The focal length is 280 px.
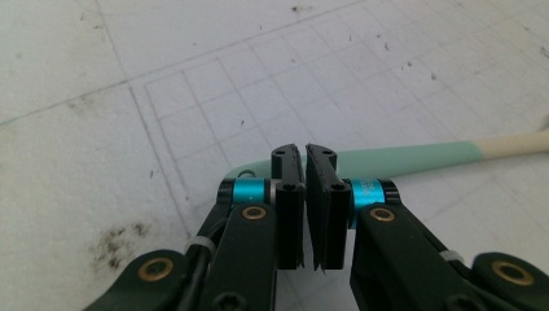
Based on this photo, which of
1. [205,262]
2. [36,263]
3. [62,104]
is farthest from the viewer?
[62,104]

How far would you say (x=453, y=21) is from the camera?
6.77 inches

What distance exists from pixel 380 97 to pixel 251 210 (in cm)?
10.2

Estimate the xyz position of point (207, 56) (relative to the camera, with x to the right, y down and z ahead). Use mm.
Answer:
(-36, -53, 151)

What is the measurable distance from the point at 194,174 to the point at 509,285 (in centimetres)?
10.3

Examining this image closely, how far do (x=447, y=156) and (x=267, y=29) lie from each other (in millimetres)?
116

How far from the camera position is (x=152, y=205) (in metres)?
0.111

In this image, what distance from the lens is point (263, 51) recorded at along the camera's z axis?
0.154 m

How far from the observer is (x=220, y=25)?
16.3 cm

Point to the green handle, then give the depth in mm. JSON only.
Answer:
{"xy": [400, 160], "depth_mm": 122}

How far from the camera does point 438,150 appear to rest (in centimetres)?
12.6

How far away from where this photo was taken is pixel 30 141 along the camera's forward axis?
0.403 feet

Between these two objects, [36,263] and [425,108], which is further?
[425,108]

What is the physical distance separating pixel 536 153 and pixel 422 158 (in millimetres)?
56

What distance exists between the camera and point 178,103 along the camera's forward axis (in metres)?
0.136

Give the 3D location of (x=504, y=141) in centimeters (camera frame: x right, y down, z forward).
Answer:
(10.8, -0.6, 13.0)

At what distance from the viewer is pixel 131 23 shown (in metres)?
0.161

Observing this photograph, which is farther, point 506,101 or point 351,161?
point 506,101
